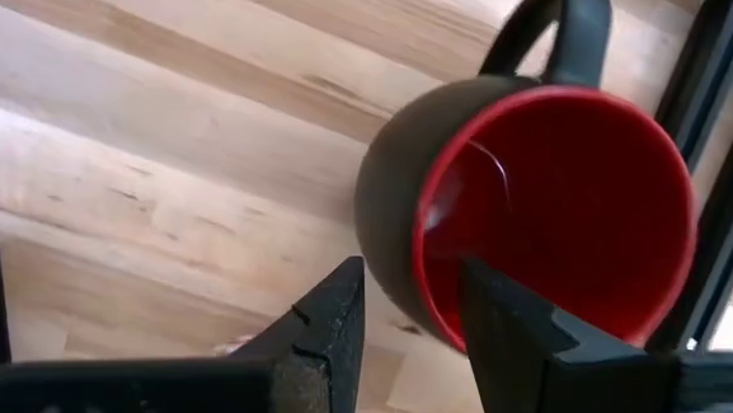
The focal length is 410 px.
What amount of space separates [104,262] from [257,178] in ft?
0.281

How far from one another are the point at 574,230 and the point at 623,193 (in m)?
0.026

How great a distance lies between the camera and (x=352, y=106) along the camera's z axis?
209mm

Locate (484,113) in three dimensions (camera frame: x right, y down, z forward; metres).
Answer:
(0.031, -0.024, 0.107)

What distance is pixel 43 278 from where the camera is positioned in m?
0.204

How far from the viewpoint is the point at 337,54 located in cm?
20.5

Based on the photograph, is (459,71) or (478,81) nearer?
(478,81)

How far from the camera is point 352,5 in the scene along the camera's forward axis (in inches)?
7.95

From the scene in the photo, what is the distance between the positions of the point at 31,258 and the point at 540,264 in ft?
0.776

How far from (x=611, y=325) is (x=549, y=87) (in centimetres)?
7.9

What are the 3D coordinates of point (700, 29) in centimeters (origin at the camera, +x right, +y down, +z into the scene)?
(18.6, -9.8, 22.3)

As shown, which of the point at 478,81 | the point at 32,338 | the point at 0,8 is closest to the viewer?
the point at 478,81

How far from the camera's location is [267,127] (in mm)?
206

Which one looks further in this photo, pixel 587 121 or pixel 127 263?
pixel 127 263

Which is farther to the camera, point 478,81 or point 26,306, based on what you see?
point 26,306

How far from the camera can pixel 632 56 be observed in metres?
0.222

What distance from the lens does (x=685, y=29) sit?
22.3 centimetres

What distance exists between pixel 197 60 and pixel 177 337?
0.140 metres

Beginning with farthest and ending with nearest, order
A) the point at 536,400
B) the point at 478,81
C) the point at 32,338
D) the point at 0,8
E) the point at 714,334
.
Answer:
the point at 714,334, the point at 32,338, the point at 0,8, the point at 478,81, the point at 536,400

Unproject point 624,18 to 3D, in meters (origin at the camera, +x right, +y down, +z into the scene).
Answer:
(0.140, -0.102, 0.219)

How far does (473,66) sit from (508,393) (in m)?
0.178

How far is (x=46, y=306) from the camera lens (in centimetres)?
20.6

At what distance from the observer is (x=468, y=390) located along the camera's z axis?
24.1 centimetres
